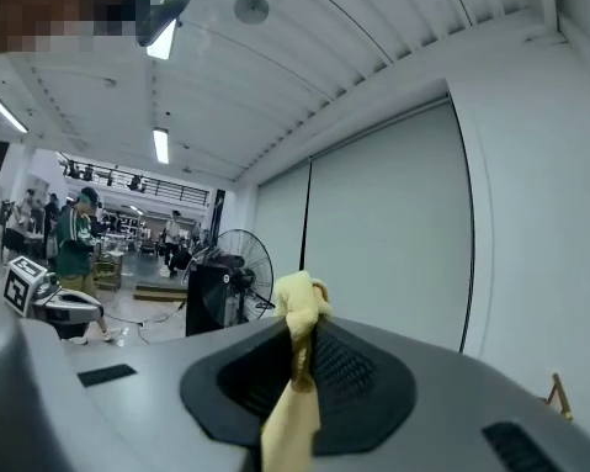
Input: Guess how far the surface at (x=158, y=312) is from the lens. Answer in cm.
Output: Somewhere near 263.0 centimetres.
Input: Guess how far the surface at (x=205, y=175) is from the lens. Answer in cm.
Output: Somewhere near 374.2 centimetres.
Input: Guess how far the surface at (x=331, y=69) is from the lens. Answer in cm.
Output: Somewhere near 133.0 centimetres.
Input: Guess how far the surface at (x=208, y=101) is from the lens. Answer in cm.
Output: Somewhere near 182.2 centimetres.
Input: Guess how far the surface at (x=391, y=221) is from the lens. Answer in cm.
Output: Somewhere near 137.4 centimetres.
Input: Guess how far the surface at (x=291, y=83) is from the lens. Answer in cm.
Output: Somewhere near 154.8 centimetres.
